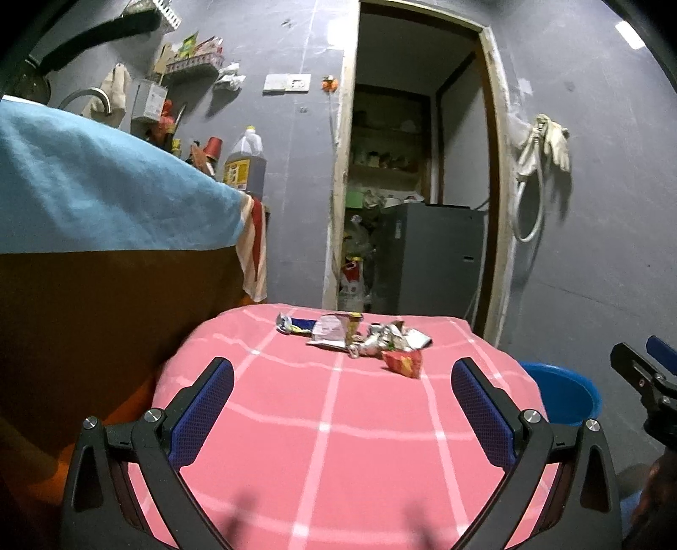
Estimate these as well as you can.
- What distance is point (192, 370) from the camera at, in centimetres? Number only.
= 23.7
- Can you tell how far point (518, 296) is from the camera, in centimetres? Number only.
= 93.9
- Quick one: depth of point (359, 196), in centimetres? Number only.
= 195.6
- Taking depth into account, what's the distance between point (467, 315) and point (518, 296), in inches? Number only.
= 16.0
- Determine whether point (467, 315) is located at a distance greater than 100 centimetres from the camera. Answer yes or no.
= Yes.
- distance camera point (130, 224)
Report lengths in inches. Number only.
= 7.1
